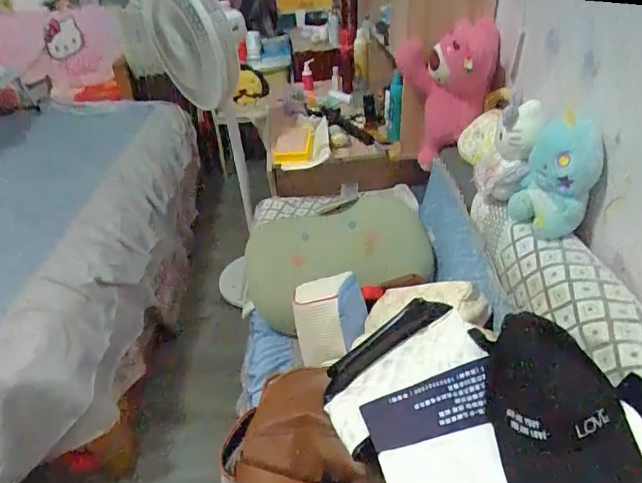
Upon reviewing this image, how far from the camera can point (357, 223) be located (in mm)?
1273

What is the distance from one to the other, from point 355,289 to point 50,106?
1.822m

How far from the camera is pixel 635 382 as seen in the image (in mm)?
587

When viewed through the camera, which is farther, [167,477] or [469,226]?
[167,477]

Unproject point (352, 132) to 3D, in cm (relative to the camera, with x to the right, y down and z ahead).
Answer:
(11.0, -37.7, 155.1)

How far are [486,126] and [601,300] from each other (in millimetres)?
525

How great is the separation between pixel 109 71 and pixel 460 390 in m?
2.429

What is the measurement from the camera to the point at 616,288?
716mm

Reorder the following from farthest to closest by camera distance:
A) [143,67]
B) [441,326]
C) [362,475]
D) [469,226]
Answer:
[143,67] > [469,226] > [441,326] > [362,475]

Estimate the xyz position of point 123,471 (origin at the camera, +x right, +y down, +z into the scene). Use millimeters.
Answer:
(-584, 677, 1322)

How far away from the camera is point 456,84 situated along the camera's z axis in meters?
1.107

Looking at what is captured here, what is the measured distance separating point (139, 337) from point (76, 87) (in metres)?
1.556

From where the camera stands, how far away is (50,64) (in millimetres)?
2367

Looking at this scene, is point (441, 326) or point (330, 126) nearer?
point (441, 326)

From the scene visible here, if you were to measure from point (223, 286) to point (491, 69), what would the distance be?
133.7cm

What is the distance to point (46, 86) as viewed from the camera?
2.287 metres

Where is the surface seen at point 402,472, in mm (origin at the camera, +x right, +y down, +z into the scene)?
(105, 297, 580)

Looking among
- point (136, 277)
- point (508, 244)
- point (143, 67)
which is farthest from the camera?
point (143, 67)

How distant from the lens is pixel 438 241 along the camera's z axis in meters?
1.242

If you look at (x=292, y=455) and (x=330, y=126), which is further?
(x=330, y=126)

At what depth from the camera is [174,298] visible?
1642mm

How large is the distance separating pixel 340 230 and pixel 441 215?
28.9 centimetres

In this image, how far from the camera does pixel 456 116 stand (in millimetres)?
1188
